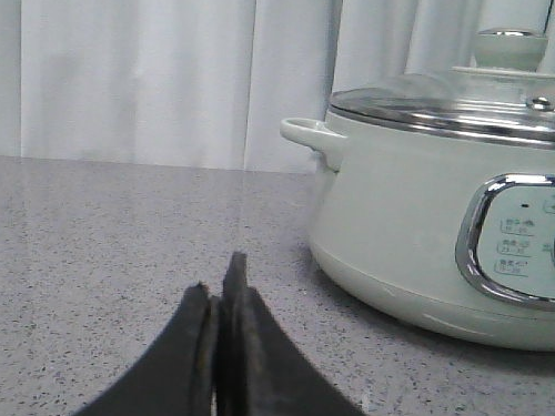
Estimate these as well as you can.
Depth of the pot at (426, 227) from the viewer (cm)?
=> about 31.4cm
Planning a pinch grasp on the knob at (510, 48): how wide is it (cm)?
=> about 2.5cm
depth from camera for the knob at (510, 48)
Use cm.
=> about 36.8cm
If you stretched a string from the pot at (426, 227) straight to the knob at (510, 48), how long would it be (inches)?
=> about 5.9in
